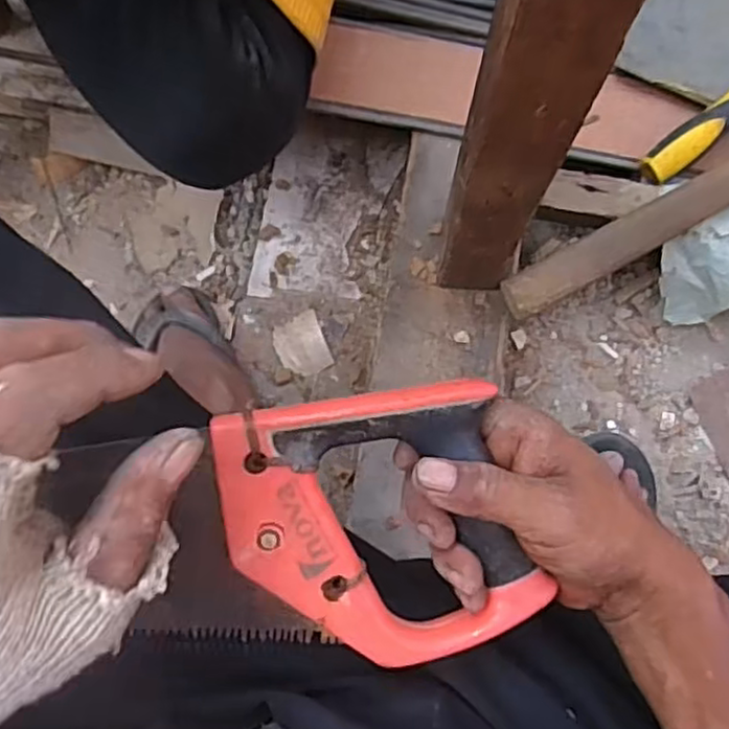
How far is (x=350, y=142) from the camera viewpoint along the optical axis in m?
0.77

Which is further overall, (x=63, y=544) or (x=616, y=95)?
(x=616, y=95)

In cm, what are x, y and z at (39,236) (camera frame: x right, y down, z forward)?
(-35.0, -13.8, 80.8)

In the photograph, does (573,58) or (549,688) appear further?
(549,688)

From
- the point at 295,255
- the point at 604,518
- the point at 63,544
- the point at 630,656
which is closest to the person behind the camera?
the point at 63,544

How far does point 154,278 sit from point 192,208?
86mm

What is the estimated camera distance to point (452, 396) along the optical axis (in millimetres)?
327

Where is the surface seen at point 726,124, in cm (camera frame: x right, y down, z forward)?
(30.9, -20.5, 61.3)

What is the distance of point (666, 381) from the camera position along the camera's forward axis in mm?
711

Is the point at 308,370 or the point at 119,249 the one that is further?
the point at 119,249

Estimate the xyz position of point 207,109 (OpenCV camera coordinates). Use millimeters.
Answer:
(-112, -183, 530)

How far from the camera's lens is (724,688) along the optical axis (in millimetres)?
325

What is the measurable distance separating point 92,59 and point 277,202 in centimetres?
24.4

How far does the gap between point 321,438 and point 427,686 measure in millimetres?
138

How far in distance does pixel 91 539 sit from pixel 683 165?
580mm

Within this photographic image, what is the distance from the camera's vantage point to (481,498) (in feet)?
1.04

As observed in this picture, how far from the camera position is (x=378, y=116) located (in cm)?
68.4

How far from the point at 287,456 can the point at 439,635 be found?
0.11 m

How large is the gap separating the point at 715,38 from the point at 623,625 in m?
0.53

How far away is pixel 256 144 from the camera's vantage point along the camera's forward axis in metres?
0.57

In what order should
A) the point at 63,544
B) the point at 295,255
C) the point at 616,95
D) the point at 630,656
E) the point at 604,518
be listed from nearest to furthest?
1. the point at 63,544
2. the point at 604,518
3. the point at 630,656
4. the point at 616,95
5. the point at 295,255

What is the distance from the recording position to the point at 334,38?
68.8 cm

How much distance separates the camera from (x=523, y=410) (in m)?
0.34
